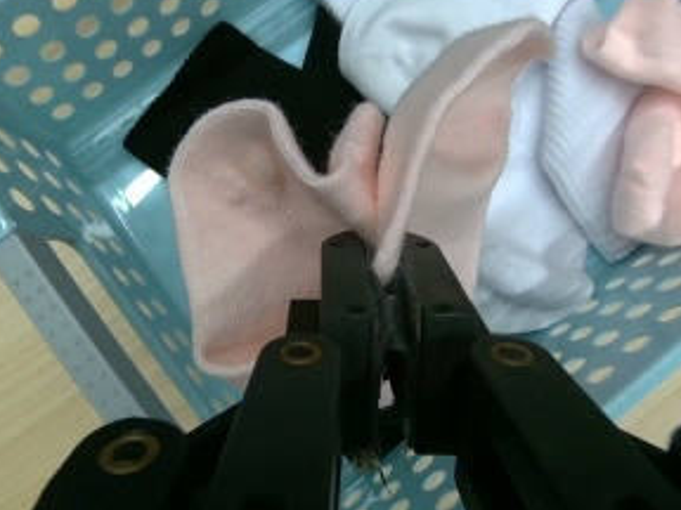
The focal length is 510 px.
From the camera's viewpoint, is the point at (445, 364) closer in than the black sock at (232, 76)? Yes.
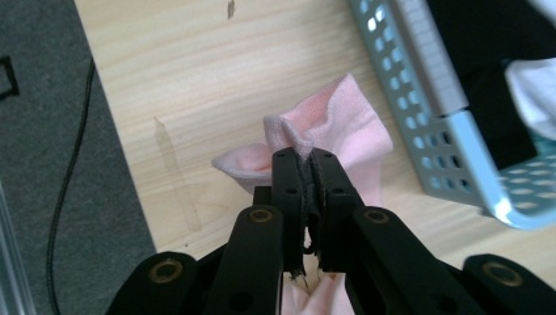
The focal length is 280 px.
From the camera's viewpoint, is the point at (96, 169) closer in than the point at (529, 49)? No.
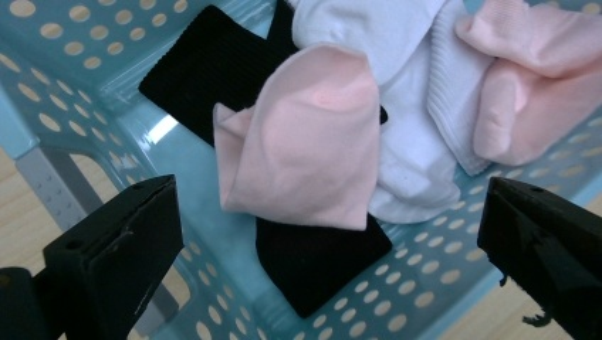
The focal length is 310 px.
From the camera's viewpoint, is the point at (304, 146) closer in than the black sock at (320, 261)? Yes.
